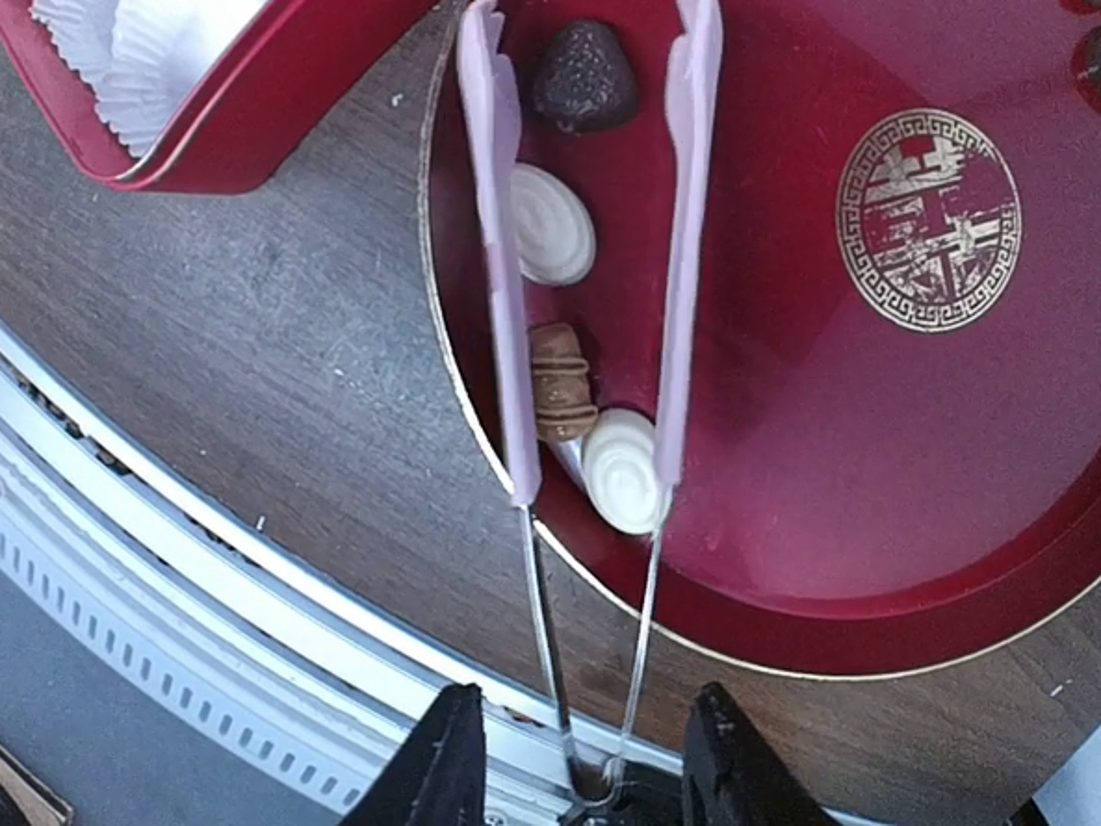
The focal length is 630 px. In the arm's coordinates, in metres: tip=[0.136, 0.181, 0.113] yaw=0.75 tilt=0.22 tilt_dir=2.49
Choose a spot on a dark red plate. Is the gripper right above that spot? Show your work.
Dark red plate: pixel (923, 440)
Spot straight below the gripper: (591, 497)
Gap right in the picture: about 0.113 m
Gap up in the picture: about 0.011 m
Picture right, in the arm's axes = (cos(yaw), sin(yaw)) = (cos(0.75), sin(0.75)) = (0.732, 0.682)
Picture up, in the arm's axes = (-sin(yaw), cos(yaw)) = (-0.682, 0.732)
Move = gap right * picture right + gap up * picture up = 0.113 * (0.732, 0.682) + 0.011 * (-0.682, 0.732) = (0.075, 0.085) m
Target = tip + move = (0.136, 0.181) + (0.075, 0.085) = (0.211, 0.266) m
Distance to move = sqrt(0.075^2 + 0.085^2) = 0.113 m
Lined up (within 0.02 m)? 0.113 >= 0.02, so no
